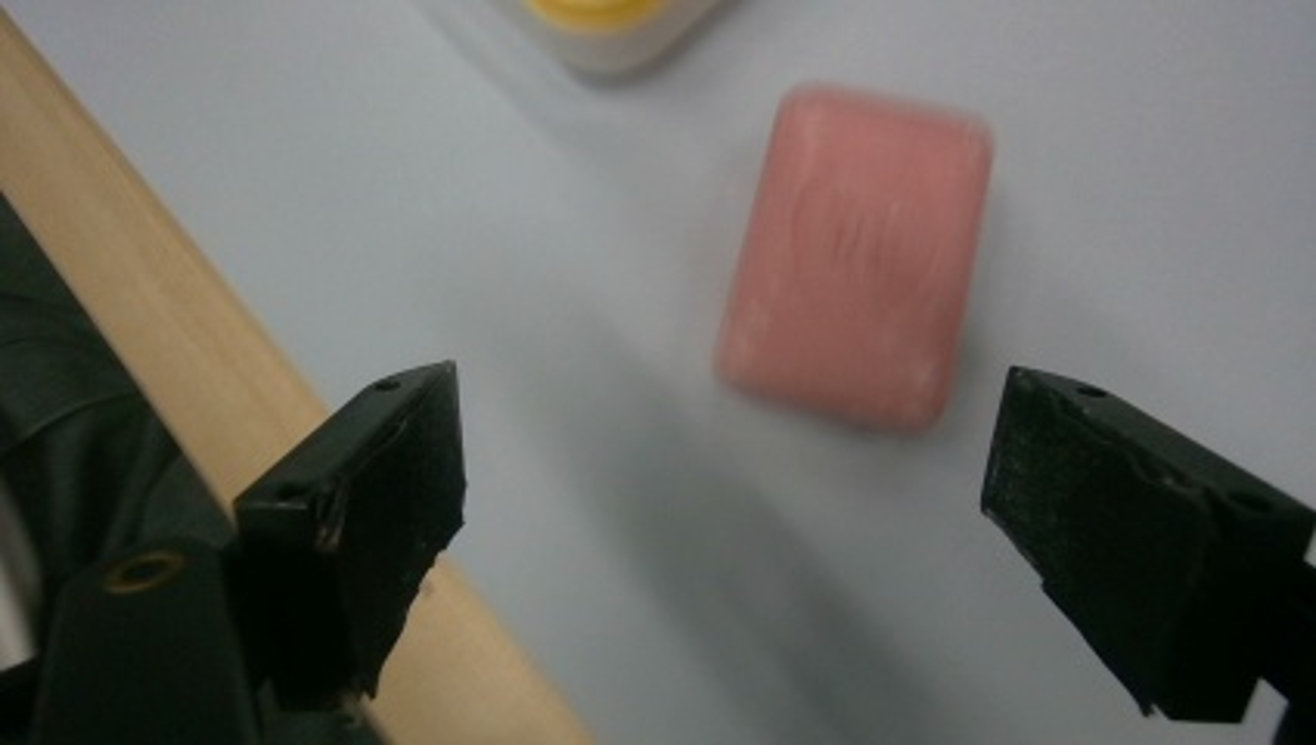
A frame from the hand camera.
The estimated width of the soap is 2.0 inches.
Relative to the camera, the soap sits at a depth of 6.0 inches.
The span of the soap along its longest direction is 3.1 inches.
The photo places the wooden strip at a depth of 7.8 inches.
